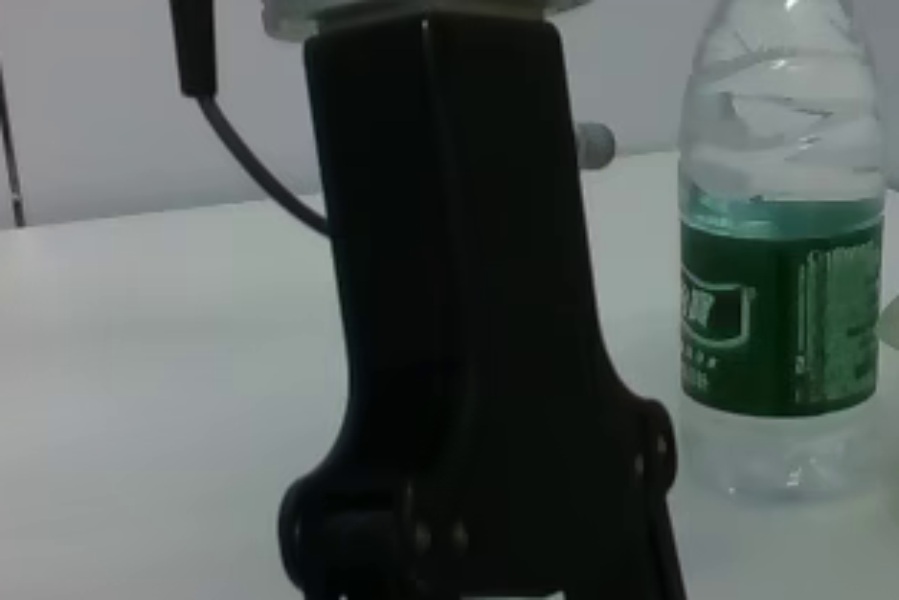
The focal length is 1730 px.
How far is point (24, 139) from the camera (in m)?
0.822
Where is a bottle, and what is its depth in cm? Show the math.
Pixel: (782, 179)
Edge pixels: (682, 183), (883, 183)
Span in pixels = 883 - 682 = 201 px
Real span ≈ 5.6 cm
Depth = focal length * real span / span in pixels = 1730 * 5.6 / 201 = 48.2 cm
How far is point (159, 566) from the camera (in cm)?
48.3
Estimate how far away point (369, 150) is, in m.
0.268
